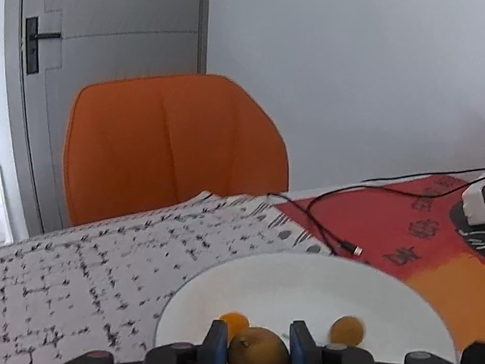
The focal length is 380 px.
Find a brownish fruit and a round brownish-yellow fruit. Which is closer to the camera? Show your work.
Brownish fruit: at (348, 330), depth ≈ 26.7 cm
Round brownish-yellow fruit: at (257, 353), depth ≈ 12.2 cm
Compare the depths: 12.2 < 26.7
Closer: round brownish-yellow fruit
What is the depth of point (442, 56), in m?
0.70
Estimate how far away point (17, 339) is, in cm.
25.5
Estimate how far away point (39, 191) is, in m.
1.40
